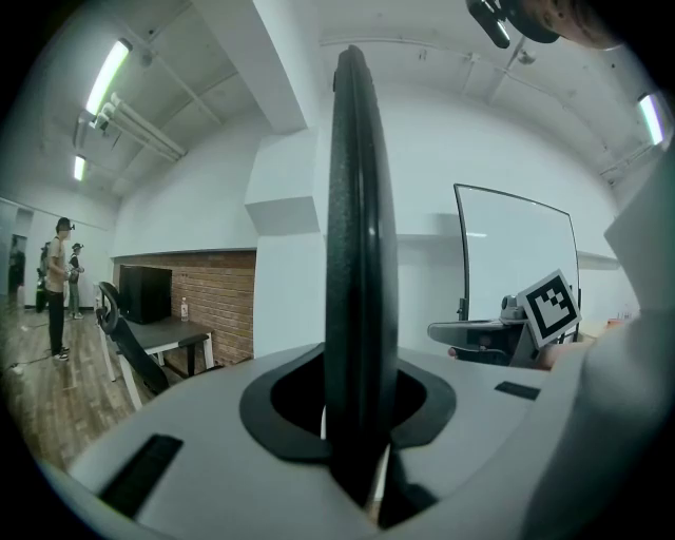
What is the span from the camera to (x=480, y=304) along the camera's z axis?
585 millimetres

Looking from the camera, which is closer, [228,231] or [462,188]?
[462,188]

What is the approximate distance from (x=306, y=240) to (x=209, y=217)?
3.167 ft

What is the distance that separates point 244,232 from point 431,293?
130.3 cm

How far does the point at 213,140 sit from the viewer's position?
1.243 meters

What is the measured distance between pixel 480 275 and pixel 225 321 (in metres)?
1.732

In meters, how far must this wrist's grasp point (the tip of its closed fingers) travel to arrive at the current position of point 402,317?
0.914

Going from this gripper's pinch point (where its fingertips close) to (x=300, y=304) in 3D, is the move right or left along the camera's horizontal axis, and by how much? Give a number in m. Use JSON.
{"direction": "left", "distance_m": 0.216}

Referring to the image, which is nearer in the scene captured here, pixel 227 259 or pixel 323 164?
pixel 323 164

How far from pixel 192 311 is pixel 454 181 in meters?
2.373

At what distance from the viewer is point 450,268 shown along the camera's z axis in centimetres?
88.7

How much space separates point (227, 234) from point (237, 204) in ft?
0.809

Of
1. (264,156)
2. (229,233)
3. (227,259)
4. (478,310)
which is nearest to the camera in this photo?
(478,310)

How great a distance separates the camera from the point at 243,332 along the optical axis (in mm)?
1086

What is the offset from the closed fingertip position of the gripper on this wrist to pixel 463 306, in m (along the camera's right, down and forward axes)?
(0.546, 0.122, 0.482)

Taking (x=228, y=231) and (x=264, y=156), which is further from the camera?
(x=228, y=231)

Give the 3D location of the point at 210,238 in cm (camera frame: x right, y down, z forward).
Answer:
(-101.9, -22.4, 105.3)

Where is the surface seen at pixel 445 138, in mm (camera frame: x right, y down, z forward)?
(787, -951, 851)

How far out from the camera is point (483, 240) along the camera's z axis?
61.1cm

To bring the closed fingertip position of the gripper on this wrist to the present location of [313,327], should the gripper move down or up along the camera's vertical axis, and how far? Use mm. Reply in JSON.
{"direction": "down", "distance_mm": 265}

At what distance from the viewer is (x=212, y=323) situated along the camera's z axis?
1.134 meters

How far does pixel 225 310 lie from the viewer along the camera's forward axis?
1.129 metres

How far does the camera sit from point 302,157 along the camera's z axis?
2.489 ft

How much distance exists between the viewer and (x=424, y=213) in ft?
2.663

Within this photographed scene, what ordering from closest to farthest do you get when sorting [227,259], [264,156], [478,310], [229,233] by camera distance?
[478,310] < [264,156] < [229,233] < [227,259]

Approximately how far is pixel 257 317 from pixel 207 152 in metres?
1.897

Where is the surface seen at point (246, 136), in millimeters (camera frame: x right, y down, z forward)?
(-892, -1261, 1147)
